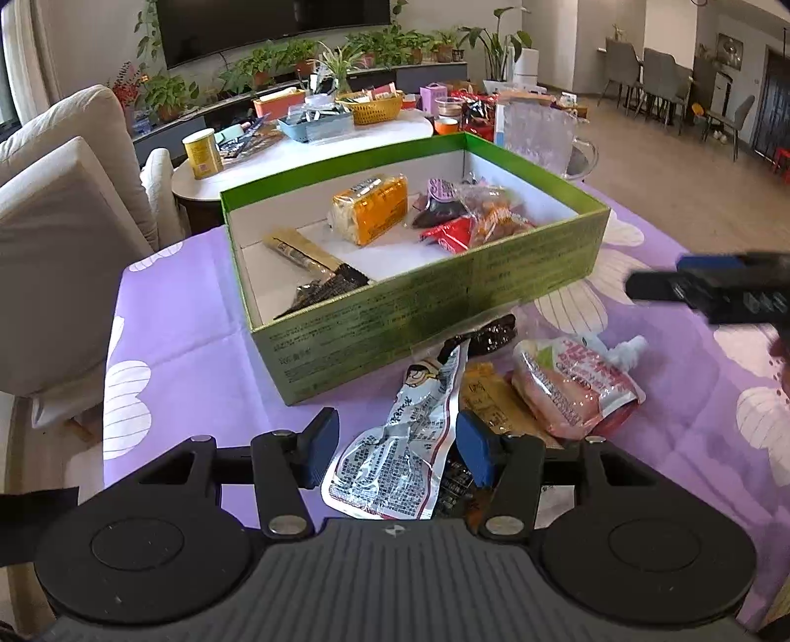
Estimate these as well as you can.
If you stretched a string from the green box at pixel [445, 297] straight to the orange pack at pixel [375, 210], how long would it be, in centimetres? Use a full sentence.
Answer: Going straight from the green box at pixel [445, 297] to the orange pack at pixel [375, 210] covers 13.9 centimetres.
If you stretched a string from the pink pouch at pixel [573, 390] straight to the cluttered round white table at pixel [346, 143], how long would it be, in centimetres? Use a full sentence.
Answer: Going straight from the pink pouch at pixel [573, 390] to the cluttered round white table at pixel [346, 143] covers 85.1 centimetres.
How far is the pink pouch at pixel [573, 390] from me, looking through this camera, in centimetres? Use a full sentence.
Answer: The pink pouch at pixel [573, 390] has a depth from the camera of 18.6 centimetres.
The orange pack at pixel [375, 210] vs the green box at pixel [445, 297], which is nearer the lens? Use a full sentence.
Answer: In this photo, of the orange pack at pixel [375, 210] and the green box at pixel [445, 297], the one closer to the camera is the green box.
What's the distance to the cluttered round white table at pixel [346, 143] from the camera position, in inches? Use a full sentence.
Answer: The camera sees the cluttered round white table at pixel [346, 143] at a depth of 33.0 inches.
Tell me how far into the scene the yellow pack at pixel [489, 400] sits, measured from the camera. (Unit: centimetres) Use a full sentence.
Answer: Along the camera's viewing axis, the yellow pack at pixel [489, 400] is 20.0 centimetres out.
